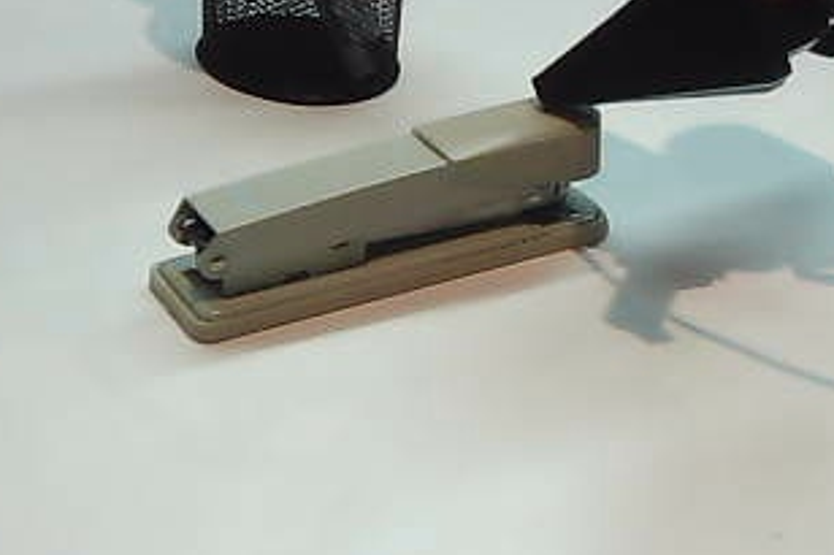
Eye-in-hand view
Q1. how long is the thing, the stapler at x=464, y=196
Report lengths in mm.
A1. 154 millimeters.

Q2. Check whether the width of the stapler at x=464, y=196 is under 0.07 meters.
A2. Yep.

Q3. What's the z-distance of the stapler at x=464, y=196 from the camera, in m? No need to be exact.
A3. 0.40 meters.

